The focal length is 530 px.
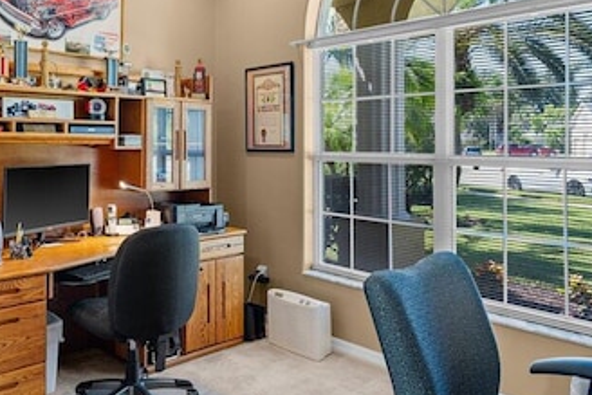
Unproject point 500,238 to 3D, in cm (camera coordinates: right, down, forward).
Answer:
(109, 21, 314)

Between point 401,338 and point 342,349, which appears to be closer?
point 401,338

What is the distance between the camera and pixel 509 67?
2.99m

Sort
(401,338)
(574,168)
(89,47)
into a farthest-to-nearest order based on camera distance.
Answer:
(89,47) > (574,168) > (401,338)

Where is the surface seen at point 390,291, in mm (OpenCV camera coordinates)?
(231, 232, 1440)

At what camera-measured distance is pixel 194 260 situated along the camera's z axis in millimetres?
2680

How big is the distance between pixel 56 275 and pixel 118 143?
36.8 inches

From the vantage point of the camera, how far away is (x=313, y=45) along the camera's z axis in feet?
12.2

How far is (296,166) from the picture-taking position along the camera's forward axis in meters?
3.84

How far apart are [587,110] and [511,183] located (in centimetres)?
51

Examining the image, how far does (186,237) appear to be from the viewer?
8.52ft

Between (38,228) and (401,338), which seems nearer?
(401,338)

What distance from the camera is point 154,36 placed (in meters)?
3.81

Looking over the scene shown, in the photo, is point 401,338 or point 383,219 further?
point 383,219

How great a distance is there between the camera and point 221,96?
4276 mm

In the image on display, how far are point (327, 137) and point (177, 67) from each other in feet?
3.95

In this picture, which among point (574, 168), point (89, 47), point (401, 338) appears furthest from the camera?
point (89, 47)

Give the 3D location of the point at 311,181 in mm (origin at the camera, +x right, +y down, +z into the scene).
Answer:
(91, -128, 3870)

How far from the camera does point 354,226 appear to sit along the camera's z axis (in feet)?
12.3

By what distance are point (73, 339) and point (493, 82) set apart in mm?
3049

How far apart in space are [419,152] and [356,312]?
3.67ft

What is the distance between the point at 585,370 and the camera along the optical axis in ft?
5.47

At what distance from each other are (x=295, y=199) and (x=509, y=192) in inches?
55.1
